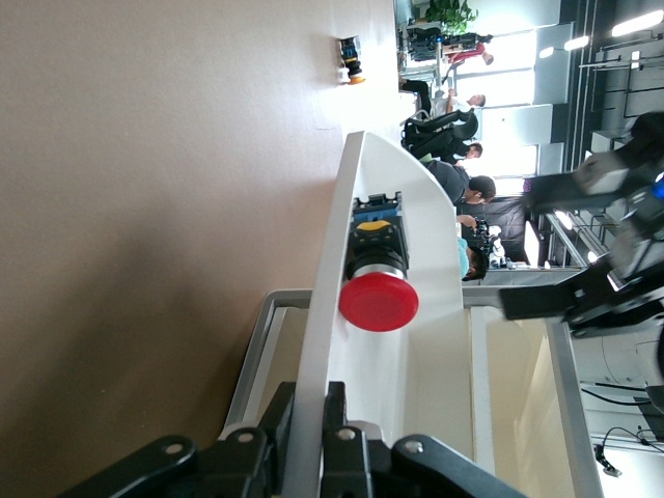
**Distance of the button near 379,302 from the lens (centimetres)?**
The button near 379,302 sits about 18.7 cm away.

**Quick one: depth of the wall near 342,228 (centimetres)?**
19.8 cm.

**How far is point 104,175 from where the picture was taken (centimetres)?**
23.7 cm from the camera.

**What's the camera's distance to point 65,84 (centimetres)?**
Estimated at 21.4 cm.

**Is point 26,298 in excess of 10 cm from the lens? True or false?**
True

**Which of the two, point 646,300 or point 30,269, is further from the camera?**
Point 646,300 sits farther back.

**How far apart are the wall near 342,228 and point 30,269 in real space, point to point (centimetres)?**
Roughly 15.4 cm.

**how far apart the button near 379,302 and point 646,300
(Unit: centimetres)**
roughly 24.0 cm

